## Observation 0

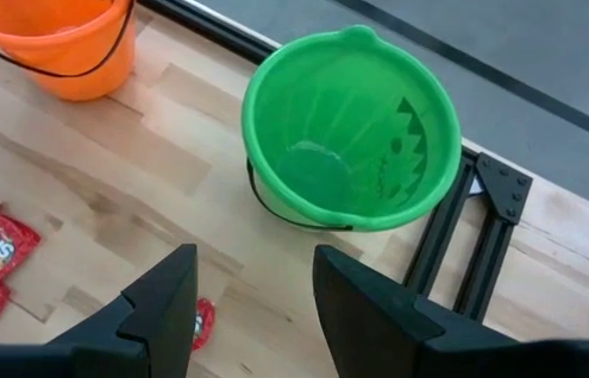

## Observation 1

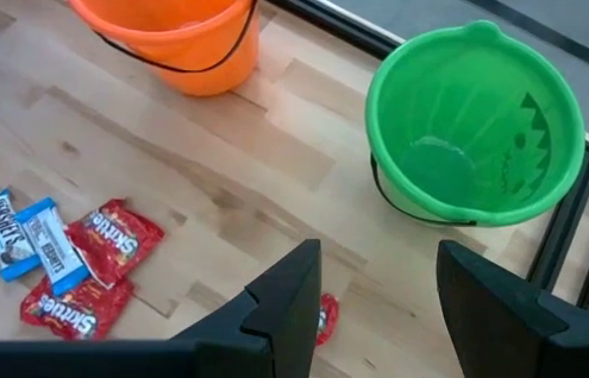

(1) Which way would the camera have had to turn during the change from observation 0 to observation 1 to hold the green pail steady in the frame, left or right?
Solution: right
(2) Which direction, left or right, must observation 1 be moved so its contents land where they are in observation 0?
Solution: left
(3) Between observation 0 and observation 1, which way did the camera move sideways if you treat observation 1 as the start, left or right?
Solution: right
